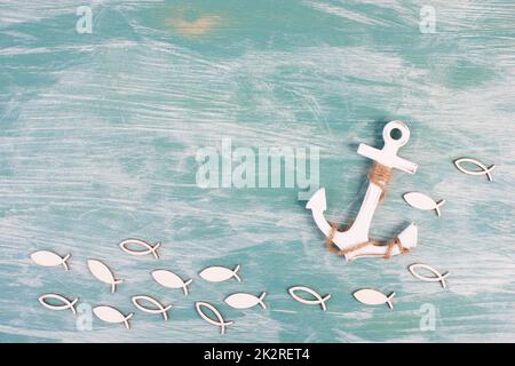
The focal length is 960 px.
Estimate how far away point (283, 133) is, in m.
0.81
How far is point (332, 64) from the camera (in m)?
0.81
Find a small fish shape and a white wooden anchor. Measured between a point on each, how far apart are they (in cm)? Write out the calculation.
Small fish shape: pixel (311, 293), depth ≈ 81.2 cm
White wooden anchor: pixel (370, 201), depth ≈ 79.3 cm
Offset in the image plane ≈ 9.1 cm
Depth offset = 81.2 − 79.3 = 1.9 cm
Distance = √(offset in the image plane² + depth offset²) = √(9.1² + 1.9²) = 9.3 cm
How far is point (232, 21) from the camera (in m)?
0.81
